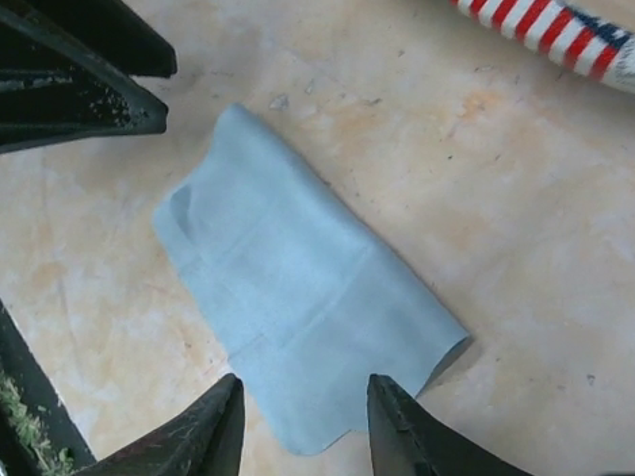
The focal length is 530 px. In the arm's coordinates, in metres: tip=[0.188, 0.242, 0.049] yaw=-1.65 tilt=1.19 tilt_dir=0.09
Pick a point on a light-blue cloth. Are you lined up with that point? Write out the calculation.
Light-blue cloth: at (314, 308)
Spot straight below the gripper: (353, 400)
Error right in the image ≈ -0.014 m
Error up in the image ≈ 0.034 m
Image right, in the arm's axes = (cos(yaw), sin(yaw)) = (cos(-1.65), sin(-1.65)) = (-0.079, -0.997)
Image up, in the arm's axes = (-sin(yaw), cos(yaw)) = (0.997, -0.079)
Move = error right × image right + error up × image up = -0.014 × (-0.079, -0.997) + 0.034 × (0.997, -0.079) = (0.035, 0.011) m
New position = tip + move = (0.188, 0.242) + (0.035, 0.011) = (0.223, 0.253) m
Distance to move = √(0.035² + 0.011²) = 0.037 m
Lined up (within 0.02 m)? 0.037 ≥ 0.02, so no
